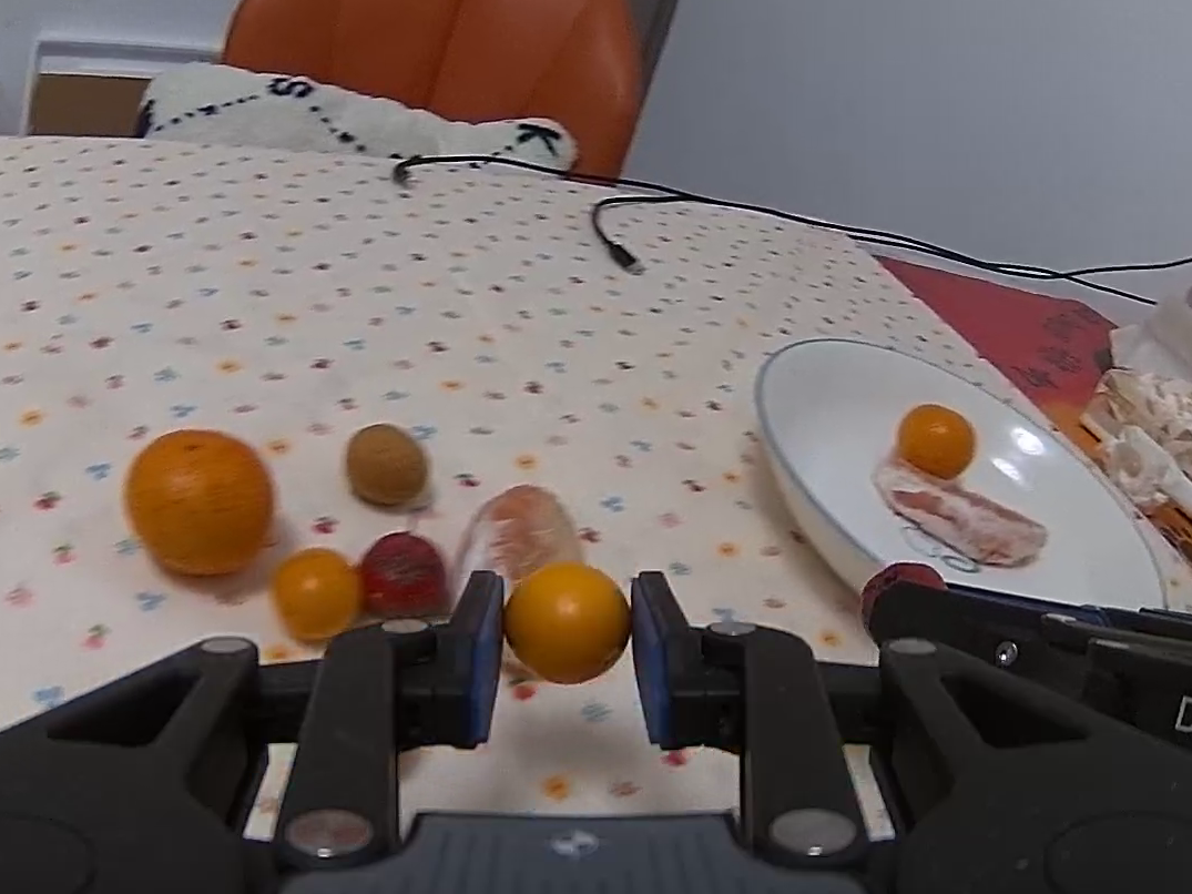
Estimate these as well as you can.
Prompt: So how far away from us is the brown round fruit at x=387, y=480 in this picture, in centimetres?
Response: Roughly 25.3 centimetres.

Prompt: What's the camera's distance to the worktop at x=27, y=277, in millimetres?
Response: It's about 301 millimetres away.

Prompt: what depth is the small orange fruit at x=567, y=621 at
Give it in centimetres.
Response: About 13.7 centimetres.

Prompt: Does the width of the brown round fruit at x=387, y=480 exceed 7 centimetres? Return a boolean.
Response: false

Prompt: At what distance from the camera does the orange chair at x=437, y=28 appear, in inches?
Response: About 35.4 inches.

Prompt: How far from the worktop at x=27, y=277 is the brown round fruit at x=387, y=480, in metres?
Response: It comes to 0.202 metres.

